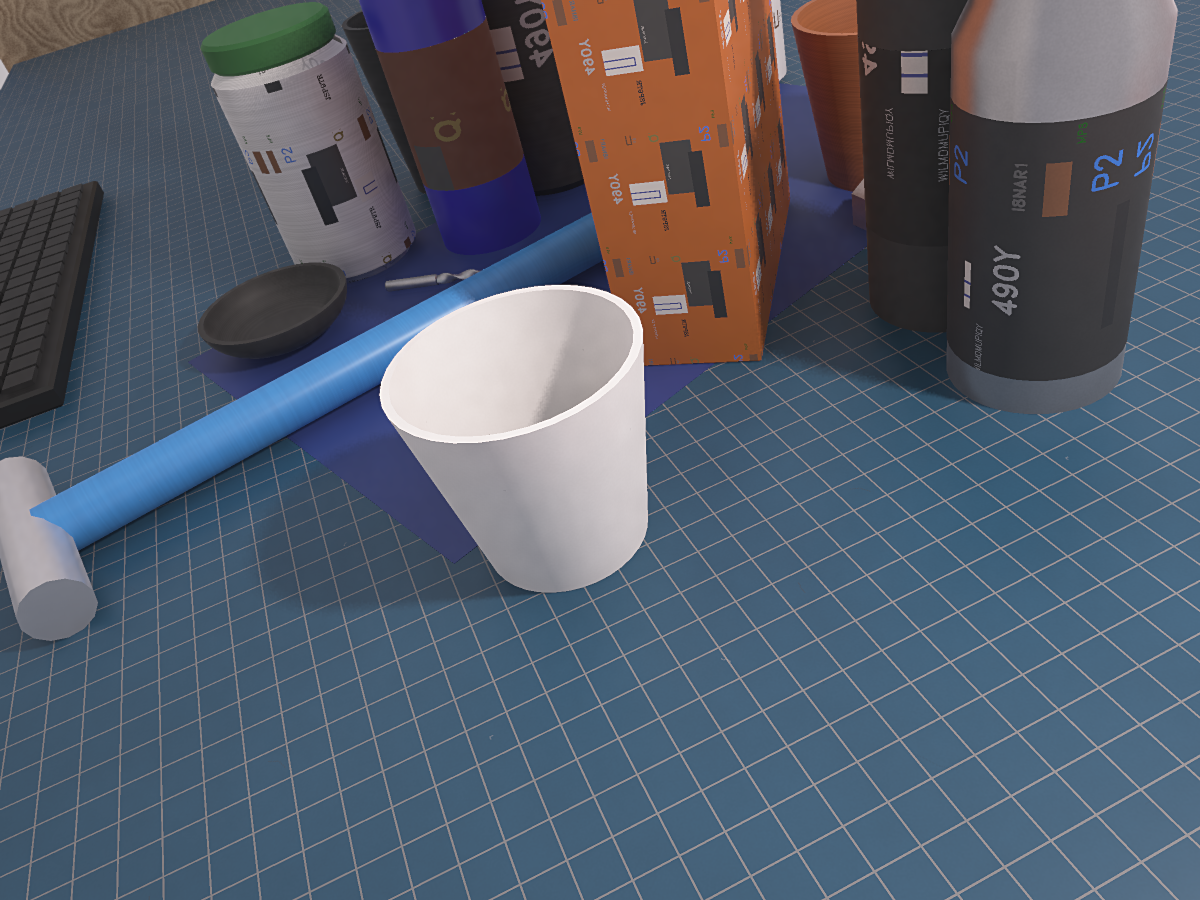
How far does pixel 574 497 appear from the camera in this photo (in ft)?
0.95

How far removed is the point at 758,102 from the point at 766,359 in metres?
0.11

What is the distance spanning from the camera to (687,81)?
0.33 m

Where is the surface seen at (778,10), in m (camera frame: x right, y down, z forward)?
(0.116, -0.286, 0.614)

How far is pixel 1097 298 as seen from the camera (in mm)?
311

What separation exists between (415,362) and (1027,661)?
21.0 cm

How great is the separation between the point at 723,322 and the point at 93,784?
0.28m

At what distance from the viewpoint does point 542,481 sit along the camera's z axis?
28.0cm

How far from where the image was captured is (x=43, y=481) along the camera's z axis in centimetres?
41.6

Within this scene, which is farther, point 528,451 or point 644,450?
point 644,450

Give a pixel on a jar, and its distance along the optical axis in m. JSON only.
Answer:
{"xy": [310, 138], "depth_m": 0.493}

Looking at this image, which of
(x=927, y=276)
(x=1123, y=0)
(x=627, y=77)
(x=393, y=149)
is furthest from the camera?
(x=393, y=149)

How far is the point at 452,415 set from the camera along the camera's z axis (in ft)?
1.09

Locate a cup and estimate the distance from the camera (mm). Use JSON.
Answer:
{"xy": [550, 472], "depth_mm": 279}

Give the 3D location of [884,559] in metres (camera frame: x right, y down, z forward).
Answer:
(0.092, 0.035, 0.304)

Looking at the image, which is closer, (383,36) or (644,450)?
(644,450)

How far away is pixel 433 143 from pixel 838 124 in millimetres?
211

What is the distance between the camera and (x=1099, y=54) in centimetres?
26.1

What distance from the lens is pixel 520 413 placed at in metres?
0.35
